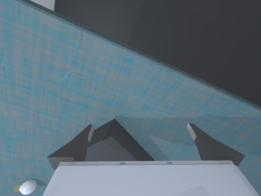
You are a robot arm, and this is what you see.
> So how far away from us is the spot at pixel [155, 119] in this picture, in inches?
7 inches
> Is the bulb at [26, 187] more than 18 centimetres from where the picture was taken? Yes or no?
yes
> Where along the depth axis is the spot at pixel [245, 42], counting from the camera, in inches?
32 inches
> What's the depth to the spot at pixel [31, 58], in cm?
13 centimetres
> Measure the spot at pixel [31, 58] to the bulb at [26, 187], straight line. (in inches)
10 inches
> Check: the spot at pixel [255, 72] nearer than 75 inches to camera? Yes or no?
yes
